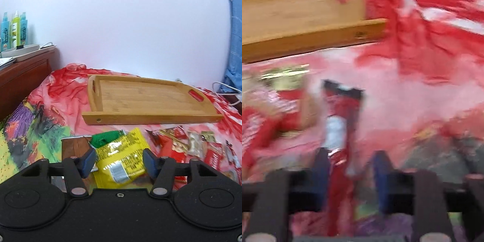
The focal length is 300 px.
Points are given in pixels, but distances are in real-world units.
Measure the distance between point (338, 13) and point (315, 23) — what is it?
3.9cm

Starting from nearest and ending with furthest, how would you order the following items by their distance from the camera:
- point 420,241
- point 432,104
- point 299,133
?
1. point 420,241
2. point 299,133
3. point 432,104

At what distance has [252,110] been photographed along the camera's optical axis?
0.750 ft

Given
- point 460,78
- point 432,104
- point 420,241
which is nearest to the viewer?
point 420,241

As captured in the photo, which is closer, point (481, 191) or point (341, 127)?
point (481, 191)

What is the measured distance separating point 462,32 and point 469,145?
198 mm

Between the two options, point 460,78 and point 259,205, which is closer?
point 259,205

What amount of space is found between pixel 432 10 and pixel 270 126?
0.314 metres

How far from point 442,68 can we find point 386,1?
206 mm

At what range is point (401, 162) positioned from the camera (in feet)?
0.698

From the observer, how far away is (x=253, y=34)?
0.355 meters

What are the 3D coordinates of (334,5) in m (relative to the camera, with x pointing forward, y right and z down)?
(0.410, -0.040, -0.166)

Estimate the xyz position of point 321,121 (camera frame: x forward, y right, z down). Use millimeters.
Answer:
(244, -34, 1)

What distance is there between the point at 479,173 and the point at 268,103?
0.562ft

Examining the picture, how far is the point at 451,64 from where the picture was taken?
299 millimetres

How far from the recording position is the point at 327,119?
223 mm

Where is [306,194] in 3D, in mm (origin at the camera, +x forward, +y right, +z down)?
(93, -18, 24)

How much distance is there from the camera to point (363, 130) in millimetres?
236

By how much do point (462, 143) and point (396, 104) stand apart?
0.215 ft

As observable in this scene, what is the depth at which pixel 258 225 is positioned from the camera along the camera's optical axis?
65 mm

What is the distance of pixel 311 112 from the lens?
0.240 meters

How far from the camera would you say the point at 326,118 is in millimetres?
247

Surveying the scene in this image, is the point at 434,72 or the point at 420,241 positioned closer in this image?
the point at 420,241
